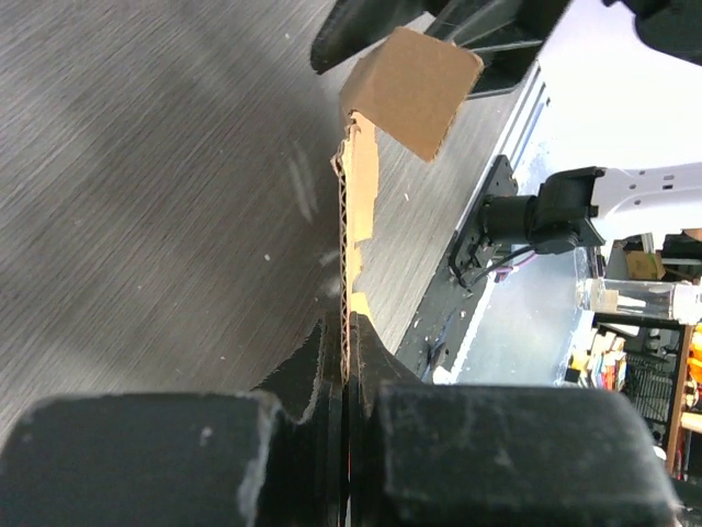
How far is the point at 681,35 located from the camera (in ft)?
0.73

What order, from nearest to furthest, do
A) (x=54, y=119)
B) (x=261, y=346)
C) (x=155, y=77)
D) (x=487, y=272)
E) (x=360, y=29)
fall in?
1. (x=360, y=29)
2. (x=54, y=119)
3. (x=155, y=77)
4. (x=261, y=346)
5. (x=487, y=272)

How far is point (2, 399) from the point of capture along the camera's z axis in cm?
21.6

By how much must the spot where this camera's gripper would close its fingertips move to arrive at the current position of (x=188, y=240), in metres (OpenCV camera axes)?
(-0.104, -0.035, 0.133)

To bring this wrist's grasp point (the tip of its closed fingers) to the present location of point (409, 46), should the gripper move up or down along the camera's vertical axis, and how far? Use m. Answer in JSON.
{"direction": "up", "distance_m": 0.088}

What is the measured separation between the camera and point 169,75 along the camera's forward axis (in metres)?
0.27

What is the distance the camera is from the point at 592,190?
0.46 meters

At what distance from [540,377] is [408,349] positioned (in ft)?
1.35

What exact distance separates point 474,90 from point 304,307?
22.2 cm

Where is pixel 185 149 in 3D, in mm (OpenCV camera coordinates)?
(-108, -75, 279)

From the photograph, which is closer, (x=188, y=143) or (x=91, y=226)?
(x=91, y=226)

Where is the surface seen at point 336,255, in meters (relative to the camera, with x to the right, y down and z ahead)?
(-0.014, -0.009, 0.381)

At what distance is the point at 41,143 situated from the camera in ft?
0.73

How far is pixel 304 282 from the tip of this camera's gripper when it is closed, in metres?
0.21

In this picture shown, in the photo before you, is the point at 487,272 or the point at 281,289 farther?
the point at 487,272

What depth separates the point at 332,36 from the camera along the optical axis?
170 mm

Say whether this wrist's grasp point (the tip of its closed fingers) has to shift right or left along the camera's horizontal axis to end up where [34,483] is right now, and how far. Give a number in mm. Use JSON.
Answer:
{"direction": "left", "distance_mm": 19}

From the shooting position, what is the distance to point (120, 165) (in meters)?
0.25

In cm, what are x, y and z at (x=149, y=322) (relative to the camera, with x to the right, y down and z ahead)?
(-12.6, 3.5, 26.7)

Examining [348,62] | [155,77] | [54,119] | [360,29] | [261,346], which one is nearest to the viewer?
[360,29]

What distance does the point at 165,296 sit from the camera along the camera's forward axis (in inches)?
10.78

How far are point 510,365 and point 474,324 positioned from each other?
0.480 ft

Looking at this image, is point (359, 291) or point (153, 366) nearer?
point (153, 366)

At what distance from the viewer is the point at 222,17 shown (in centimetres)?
29.2

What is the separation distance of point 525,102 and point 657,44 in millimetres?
466

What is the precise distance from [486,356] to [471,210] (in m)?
0.21

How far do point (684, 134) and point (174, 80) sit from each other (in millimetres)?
767
